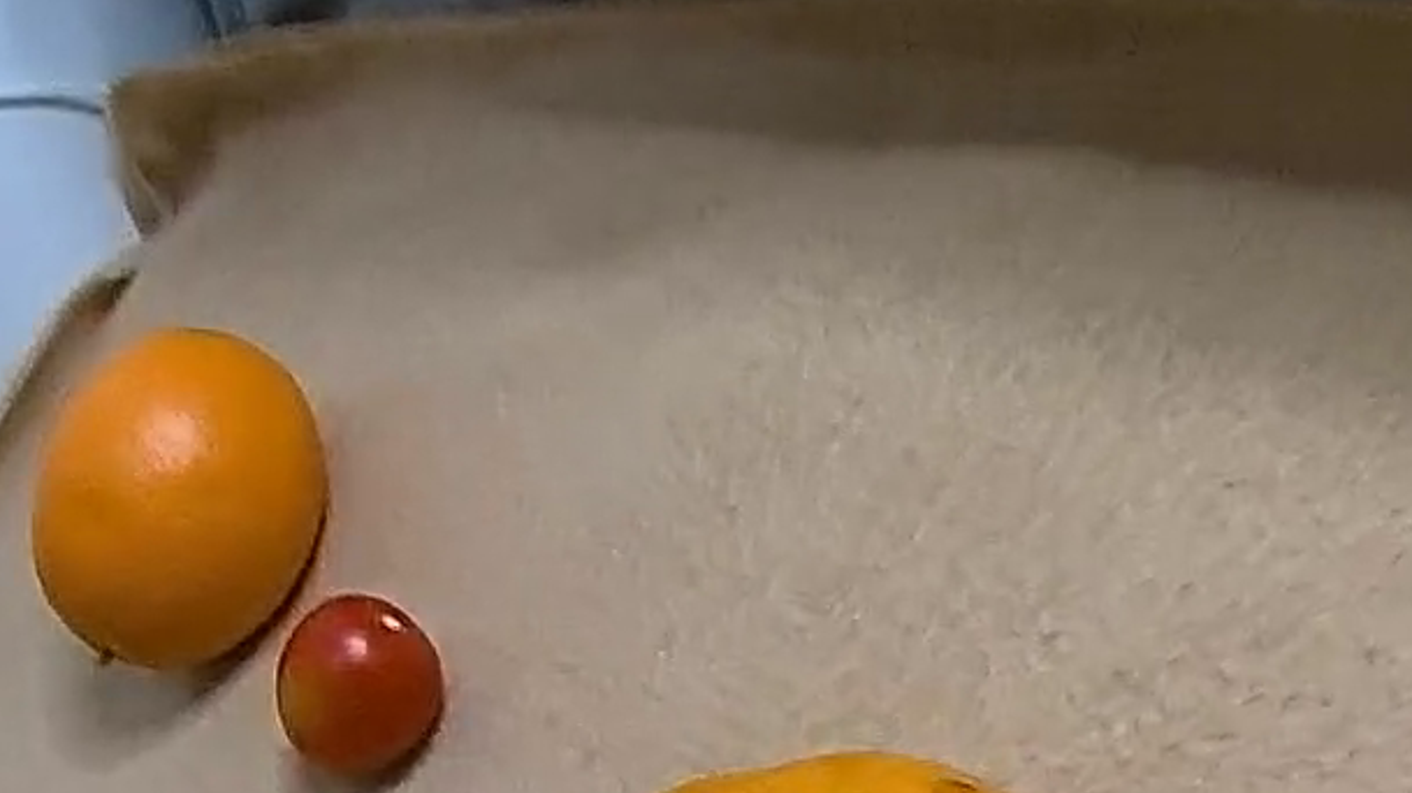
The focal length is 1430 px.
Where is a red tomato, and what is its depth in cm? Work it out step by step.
Position in the image: (358, 682)
Edge pixels: (297, 626), (418, 747)
Apparent size = √((418 − 297)² + (747 − 626)²) = 171 px
Actual size ≈ 3.2 cm
Distance from the camera = focal length × actual size ÷ apparent size = 1430 × 3.2 ÷ 171 = 26.8 cm
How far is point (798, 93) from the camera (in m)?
0.292
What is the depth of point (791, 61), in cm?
29.5
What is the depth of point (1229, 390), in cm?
21.1
